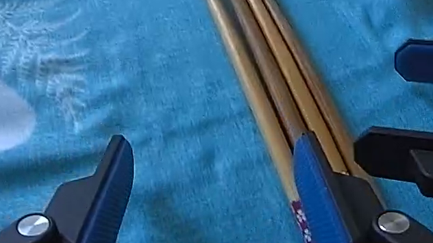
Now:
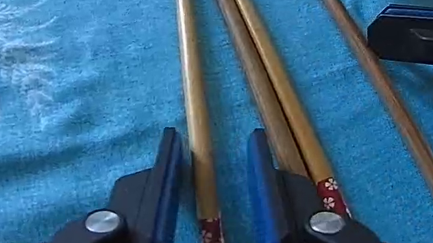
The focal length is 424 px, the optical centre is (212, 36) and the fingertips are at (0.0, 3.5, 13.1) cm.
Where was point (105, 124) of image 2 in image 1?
[134, 127]
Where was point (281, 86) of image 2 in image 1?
[300, 89]
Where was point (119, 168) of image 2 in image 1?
[147, 166]
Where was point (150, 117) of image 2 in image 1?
[176, 120]
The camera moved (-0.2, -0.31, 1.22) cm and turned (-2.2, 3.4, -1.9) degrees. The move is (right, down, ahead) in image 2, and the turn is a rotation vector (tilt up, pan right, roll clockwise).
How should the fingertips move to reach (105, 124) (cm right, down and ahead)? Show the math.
Same point in image 1: (134, 127)
Lens distortion: small
Without the rotation = (134, 127) rotated by (2.2, -3.4, 1.9) degrees = (106, 108)
Parallax in y = 108 - 124 = -16 px
Pixels from centre = 108 - 36 = 72 px
Depth = (focal length · move down - pixels from centre · move ahead) / parallax = (424 · (-0.31) - 72 · 1.22) / (-16) = (-131.44 - 87.84) / (-16) = -219.28 / (-16) = 13.7 cm
Right of the camera ≈ -3.6 cm
Down from the camera ≈ 3.0 cm
From the fingertips = (right, down, depth) - fingertips = (-3.6, 3.0, 13.7) - (0.0, 3.5, 13.1) = (-3.6, -0.5, 0.6) cm
If I closed now, would that point be between the fingertips? maybe
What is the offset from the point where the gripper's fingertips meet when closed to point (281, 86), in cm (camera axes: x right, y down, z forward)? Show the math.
Same point in image 1: (300, 89)
Lens distortion: too large to triangulate
Depth by eye ≈ 14.8 cm
Right of the camera = (x - centre x) · depth / focal length = (281 - 212) · 14.8 / 424 = 2.4 cm
Down from the camera = (y - centre y) · depth / focal length = (86 - 36) · 14.8 / 424 = 1.7 cm
From the fingertips = (right, down, depth) - fingertips = (2.4, 1.7, 14.8) - (0.0, 3.5, 13.1) = (2.4, -1.8, 1.7) cm
If I closed now, would that point be between the fingertips? no
